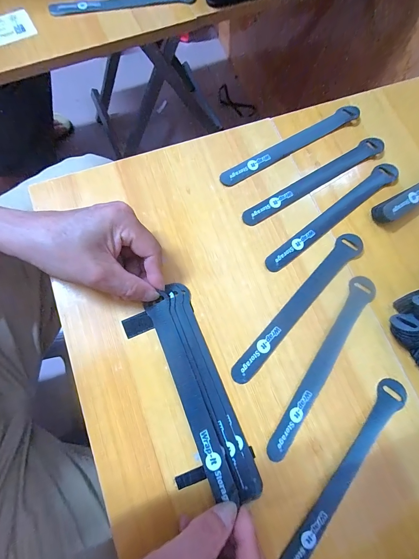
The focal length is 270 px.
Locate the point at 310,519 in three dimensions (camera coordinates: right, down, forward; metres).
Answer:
(0.085, 0.203, 0.228)

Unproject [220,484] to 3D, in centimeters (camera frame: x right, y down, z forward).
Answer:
(0.9, 16.8, 22.2)

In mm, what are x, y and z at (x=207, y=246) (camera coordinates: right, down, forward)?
(-3, -36, 296)

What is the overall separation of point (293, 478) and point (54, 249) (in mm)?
282

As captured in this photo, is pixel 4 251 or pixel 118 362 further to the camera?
pixel 118 362

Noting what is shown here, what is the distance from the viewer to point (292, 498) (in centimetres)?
23.5

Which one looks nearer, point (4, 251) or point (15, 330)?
point (4, 251)

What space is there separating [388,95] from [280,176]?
20.2 centimetres

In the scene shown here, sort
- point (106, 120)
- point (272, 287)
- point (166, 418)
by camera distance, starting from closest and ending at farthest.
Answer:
point (166, 418) → point (272, 287) → point (106, 120)

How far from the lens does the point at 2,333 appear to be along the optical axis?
35.6cm

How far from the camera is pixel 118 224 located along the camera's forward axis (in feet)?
0.724

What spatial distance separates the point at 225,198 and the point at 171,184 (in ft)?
0.213

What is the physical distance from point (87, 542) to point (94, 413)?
13.5 centimetres

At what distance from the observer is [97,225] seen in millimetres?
217

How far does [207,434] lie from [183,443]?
0.027m

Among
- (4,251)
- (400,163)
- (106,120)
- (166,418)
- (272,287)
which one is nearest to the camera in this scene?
(4,251)

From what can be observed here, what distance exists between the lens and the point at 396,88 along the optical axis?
1.198 ft

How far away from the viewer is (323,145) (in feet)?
1.095

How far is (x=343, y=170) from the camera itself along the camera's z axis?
32.6 cm

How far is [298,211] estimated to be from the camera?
30.7cm

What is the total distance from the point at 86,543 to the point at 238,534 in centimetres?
17.3

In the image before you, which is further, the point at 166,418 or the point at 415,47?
the point at 415,47

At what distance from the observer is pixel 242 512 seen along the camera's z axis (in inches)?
8.14
